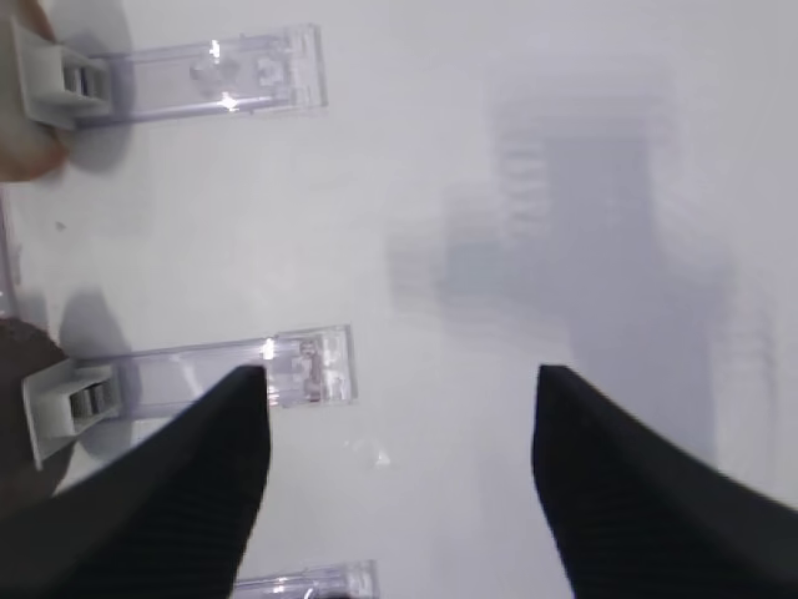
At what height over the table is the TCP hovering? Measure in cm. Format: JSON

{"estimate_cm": 18.3}

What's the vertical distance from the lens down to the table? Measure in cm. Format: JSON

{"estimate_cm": 30.1}

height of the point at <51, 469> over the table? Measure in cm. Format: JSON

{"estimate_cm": 3.8}

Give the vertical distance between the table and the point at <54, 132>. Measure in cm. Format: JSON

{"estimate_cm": 2.4}

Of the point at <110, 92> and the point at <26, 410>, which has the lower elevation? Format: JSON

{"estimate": "point at <110, 92>"}

